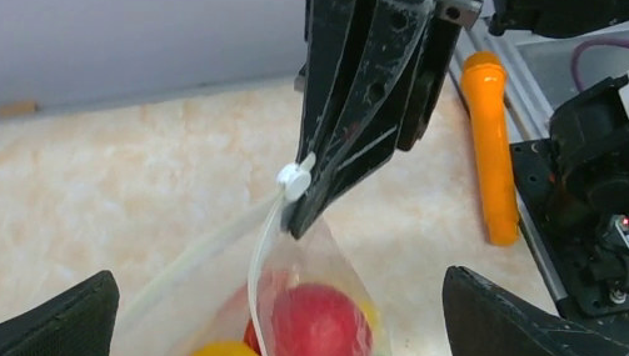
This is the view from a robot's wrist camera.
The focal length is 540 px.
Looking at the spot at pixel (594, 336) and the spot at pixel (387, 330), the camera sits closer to the spot at pixel (594, 336).
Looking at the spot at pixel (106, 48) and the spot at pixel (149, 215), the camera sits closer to the spot at pixel (149, 215).
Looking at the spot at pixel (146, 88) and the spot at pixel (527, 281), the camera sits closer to the spot at pixel (527, 281).
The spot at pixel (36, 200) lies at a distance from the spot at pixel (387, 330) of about 38.8 centimetres.
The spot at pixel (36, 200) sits 56.1 centimetres from the camera.
